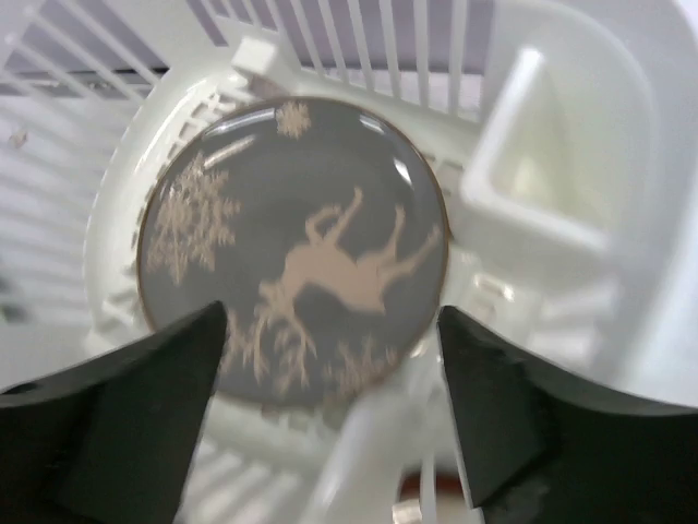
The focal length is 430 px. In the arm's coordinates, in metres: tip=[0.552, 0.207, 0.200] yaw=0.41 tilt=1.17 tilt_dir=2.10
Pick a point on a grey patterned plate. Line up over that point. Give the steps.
Grey patterned plate: pixel (299, 215)
Where the gripper would land: (389, 346)
Gap right in the image ≈ -0.061 m
Gap up in the image ≈ 0.090 m
Image right, in the arm's axes = (cos(yaw), sin(yaw)) = (cos(0.41), sin(0.41)) = (0.917, 0.399)
Image up, in the arm's axes = (-sin(yaw), cos(yaw)) = (-0.399, 0.917)
Move = gap right · image right + gap up · image up = -0.061 · (0.917, 0.399) + 0.090 · (-0.399, 0.917) = (-0.092, 0.058) m
Goal = tip + move = (0.552, 0.207) + (-0.092, 0.058) = (0.460, 0.265) m
Length of the move = √((-0.092)² + 0.058²) = 0.109 m
Already lined up (within 0.02 m)? 0.109 ≥ 0.02, so no
